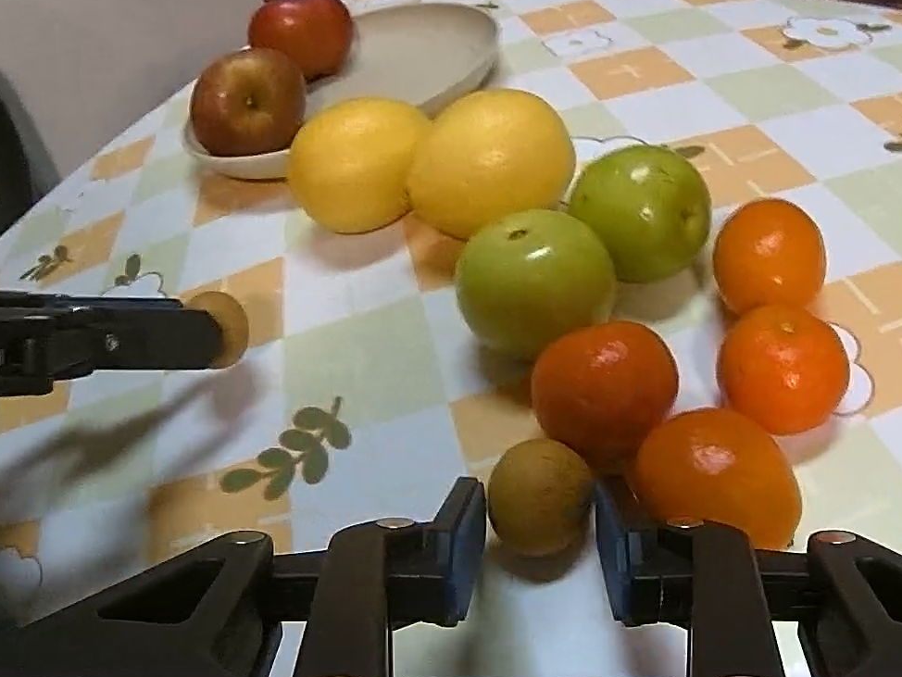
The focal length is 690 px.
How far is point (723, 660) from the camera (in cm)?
6.2
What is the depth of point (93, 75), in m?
1.026
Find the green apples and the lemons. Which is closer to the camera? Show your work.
Green apples: at (533, 281), depth ≈ 19.2 cm
Lemons: at (492, 160), depth ≈ 23.4 cm
Depths: 19.2 < 23.4
Answer: green apples
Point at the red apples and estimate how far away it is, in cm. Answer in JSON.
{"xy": [249, 100], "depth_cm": 32.1}
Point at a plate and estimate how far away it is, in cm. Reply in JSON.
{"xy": [425, 54], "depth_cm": 40.9}
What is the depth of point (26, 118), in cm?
102.8
